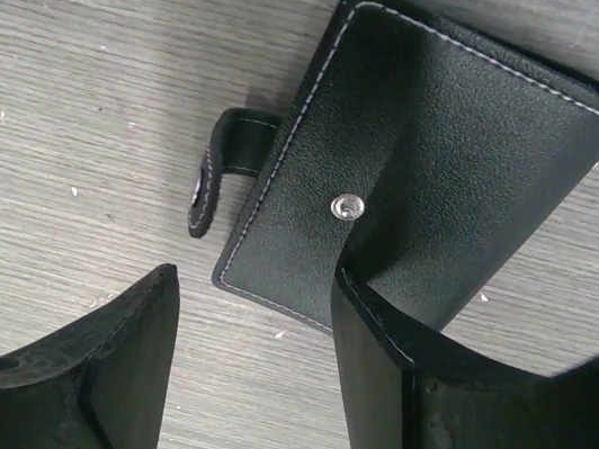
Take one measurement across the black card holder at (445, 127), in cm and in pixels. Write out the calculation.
Actual size ≈ 8.0 cm
Edges: (256, 119), (528, 234)
Size in the image = √((528 − 256)² + (234 − 119)²) = 295 px
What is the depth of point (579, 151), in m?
0.11
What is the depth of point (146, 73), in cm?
13.9
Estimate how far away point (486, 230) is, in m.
0.13
